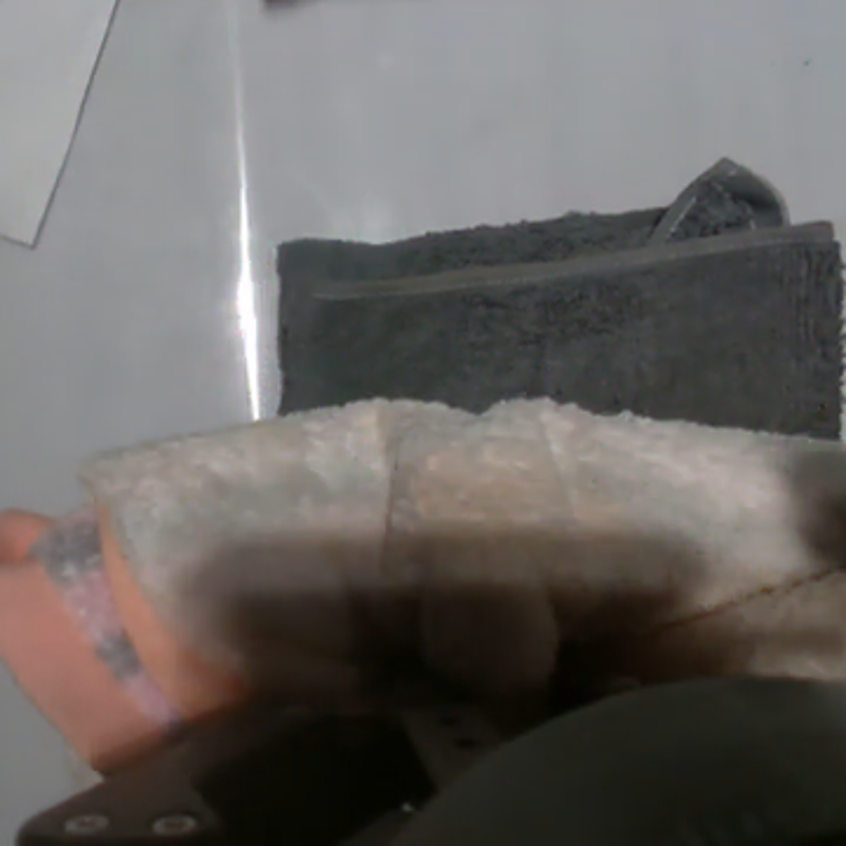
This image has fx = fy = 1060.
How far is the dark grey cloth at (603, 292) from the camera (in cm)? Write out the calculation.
Physical size: about 18.8 cm
Edges: (279, 277), (840, 303)
Size in the image = sqrt((840 - 279)^2 + (303 - 277)^2) = 562 px
Distance = focal length * physical size / size in the image = 1060 * 18.8 / 562 = 35.5 cm
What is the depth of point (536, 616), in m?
0.148
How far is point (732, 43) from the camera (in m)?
0.401
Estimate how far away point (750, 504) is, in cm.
15.2
